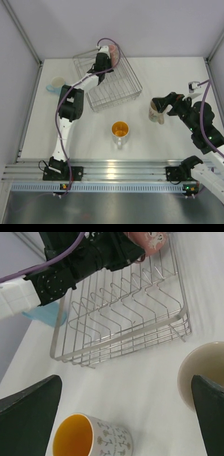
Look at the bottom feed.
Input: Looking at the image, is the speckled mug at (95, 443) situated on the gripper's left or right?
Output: Left.
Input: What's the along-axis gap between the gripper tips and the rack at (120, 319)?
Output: 0.348 m.
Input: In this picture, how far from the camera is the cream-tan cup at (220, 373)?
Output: 0.321 m.
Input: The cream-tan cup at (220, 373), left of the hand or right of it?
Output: Right.
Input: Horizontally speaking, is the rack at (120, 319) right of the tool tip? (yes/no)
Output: No.
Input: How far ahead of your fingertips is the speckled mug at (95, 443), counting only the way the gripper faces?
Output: 0.020 m.
